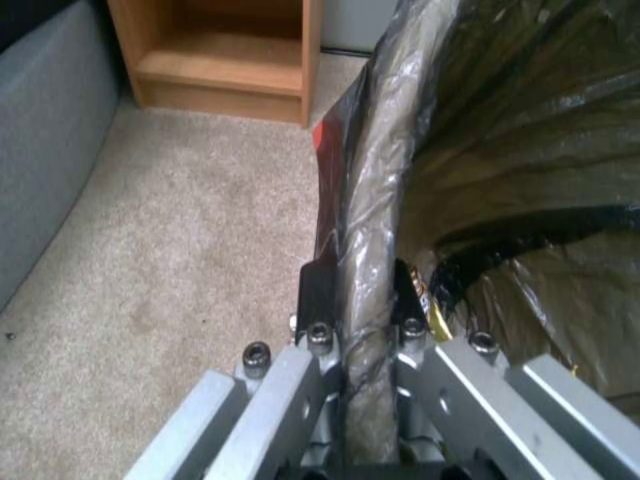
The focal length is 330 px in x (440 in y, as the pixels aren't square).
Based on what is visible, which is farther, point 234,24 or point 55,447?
point 234,24

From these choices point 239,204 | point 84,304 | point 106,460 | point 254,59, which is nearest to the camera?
point 106,460

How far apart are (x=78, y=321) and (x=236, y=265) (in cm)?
21.7

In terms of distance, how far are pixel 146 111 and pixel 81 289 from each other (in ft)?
1.190

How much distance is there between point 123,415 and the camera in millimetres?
385

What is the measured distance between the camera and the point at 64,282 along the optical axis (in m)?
0.472

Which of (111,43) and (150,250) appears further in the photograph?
(111,43)

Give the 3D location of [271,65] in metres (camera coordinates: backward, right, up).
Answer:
(-0.754, -0.111, 0.307)

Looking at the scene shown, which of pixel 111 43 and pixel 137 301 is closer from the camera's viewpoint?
pixel 137 301

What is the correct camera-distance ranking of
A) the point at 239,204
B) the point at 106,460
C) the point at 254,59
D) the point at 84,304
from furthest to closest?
the point at 254,59
the point at 239,204
the point at 84,304
the point at 106,460

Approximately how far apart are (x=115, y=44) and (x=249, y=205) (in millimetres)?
394

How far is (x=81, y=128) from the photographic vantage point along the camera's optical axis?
0.559 metres

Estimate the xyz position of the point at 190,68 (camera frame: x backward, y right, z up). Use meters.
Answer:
(-0.719, -0.285, 0.288)

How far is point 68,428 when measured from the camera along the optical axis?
14.65 inches

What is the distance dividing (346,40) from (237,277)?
67.5 cm

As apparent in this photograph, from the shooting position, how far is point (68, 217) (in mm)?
535

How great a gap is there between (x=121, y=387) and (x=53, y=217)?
0.259m

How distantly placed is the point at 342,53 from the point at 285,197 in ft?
1.685

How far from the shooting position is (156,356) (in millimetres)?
426

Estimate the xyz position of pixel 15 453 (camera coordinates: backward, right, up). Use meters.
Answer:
(-0.355, -0.330, -0.170)

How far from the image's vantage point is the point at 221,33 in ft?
2.671

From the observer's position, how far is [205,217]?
56.6 centimetres

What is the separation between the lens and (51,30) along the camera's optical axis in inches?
19.53
